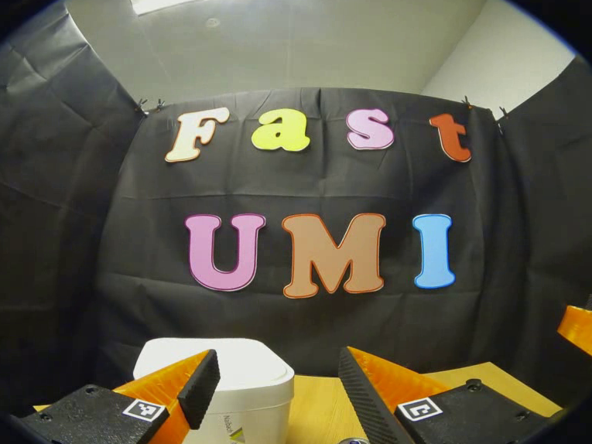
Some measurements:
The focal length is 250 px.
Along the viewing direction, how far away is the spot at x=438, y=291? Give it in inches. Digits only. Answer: 26.8
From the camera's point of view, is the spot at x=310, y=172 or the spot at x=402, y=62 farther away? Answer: spot at x=402, y=62
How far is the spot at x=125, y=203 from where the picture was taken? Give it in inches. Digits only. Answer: 33.0
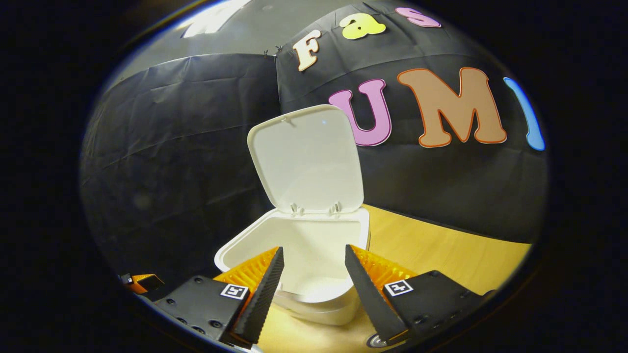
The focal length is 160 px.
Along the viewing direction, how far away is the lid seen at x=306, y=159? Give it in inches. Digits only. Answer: 10.0
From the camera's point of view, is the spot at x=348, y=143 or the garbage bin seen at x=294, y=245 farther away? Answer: garbage bin seen at x=294, y=245
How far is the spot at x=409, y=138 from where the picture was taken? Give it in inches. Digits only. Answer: 17.6
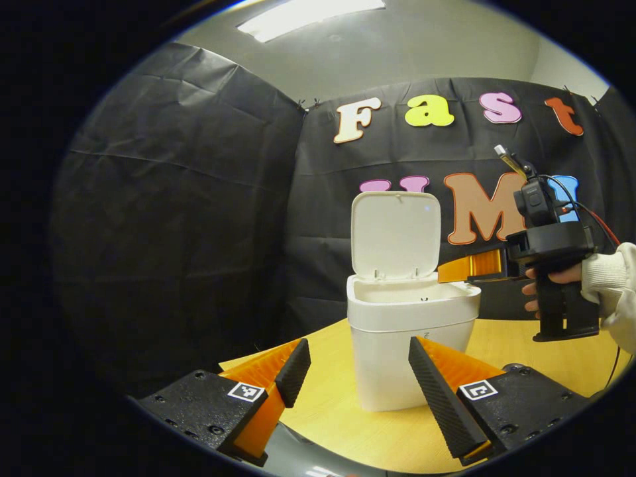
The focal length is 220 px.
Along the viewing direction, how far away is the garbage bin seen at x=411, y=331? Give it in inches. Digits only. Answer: 8.9
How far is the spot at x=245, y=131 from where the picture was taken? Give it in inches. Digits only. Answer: 29.2
